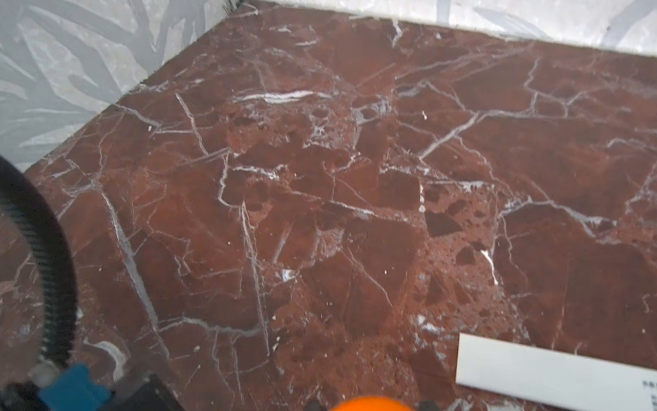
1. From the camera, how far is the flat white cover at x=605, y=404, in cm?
The camera is 17.1 centimeters from the flat white cover at x=605, y=404.
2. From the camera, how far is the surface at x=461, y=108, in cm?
The camera is 34.2 centimeters from the surface at x=461, y=108.
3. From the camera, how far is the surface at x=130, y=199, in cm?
The camera is 37.6 centimeters from the surface at x=130, y=199.
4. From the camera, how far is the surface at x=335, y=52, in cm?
The camera is 45.8 centimeters from the surface at x=335, y=52.
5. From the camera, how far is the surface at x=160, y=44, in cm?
The camera is 60.8 centimeters from the surface at x=160, y=44.
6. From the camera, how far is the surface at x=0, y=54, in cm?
The camera is 47.1 centimeters from the surface at x=0, y=54.
